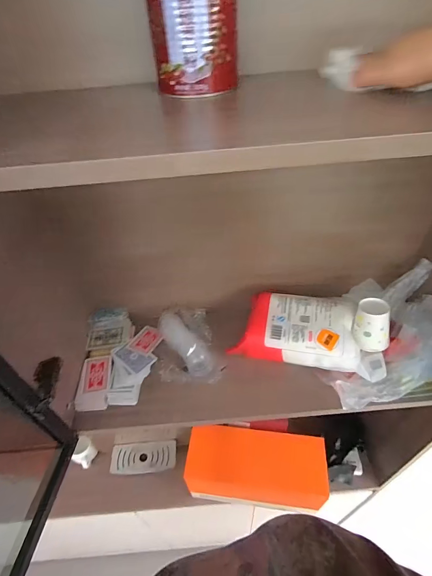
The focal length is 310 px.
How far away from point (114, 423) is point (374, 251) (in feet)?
2.185

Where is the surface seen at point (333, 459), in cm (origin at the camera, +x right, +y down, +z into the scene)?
(34.1, 49.8, 90.4)

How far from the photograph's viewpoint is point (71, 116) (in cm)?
40.8

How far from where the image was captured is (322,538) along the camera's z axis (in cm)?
24.2

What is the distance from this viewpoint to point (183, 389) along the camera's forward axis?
614 mm

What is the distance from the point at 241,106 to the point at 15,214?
0.369 metres

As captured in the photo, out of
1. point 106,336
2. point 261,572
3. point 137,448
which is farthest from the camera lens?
point 137,448

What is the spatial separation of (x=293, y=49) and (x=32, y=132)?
0.438m

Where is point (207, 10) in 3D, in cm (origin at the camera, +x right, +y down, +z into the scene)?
(-0.8, -27.1, 30.7)

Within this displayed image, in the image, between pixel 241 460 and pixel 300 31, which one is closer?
pixel 300 31

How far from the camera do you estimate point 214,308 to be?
864 mm

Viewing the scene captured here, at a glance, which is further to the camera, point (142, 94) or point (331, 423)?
point (331, 423)

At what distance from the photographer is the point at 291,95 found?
1.456 ft

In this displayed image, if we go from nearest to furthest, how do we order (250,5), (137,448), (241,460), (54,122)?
1. (54,122)
2. (250,5)
3. (241,460)
4. (137,448)

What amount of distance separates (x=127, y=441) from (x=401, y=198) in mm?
961

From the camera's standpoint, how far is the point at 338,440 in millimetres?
900

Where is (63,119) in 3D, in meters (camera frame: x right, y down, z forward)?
(-0.196, -0.216, 0.402)

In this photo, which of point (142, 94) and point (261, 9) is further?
point (261, 9)

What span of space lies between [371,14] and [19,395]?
2.523 ft

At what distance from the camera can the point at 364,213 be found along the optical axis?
70.1cm

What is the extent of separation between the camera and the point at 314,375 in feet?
2.068

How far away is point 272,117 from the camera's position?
1.493 feet

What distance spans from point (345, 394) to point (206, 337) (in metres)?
0.289
